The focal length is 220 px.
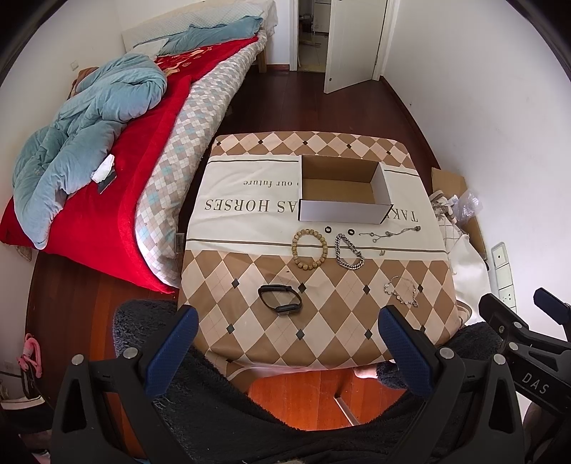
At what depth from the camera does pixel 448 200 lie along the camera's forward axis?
2.632 feet

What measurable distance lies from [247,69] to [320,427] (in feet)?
5.813

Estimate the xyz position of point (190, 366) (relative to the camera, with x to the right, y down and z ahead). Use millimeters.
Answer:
(-156, 199, 286)

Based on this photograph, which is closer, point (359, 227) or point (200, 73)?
point (359, 227)

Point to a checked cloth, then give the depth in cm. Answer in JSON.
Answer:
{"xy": [249, 338], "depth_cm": 34.5}

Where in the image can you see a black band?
(280,299)

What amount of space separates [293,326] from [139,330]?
0.269 meters

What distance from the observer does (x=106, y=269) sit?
56.9 cm

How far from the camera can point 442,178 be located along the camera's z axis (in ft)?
2.589

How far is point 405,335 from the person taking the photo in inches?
3.16

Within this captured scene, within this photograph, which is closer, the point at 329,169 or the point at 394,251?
the point at 394,251

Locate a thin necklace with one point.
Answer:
(390, 234)

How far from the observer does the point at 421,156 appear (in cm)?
119.4

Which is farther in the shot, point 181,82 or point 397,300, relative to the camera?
point 181,82

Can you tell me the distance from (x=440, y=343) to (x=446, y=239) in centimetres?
52.3

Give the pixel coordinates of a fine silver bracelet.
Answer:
(401, 295)

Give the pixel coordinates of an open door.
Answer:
(350, 43)

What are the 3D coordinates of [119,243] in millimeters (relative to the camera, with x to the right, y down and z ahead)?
(-417, 3, 428)

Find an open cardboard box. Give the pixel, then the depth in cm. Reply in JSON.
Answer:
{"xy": [342, 194], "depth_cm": 47.2}

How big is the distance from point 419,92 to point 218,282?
175.1 centimetres

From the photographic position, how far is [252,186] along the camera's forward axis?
1.591 feet

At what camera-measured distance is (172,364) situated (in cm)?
7.4

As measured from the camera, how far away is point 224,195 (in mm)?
476
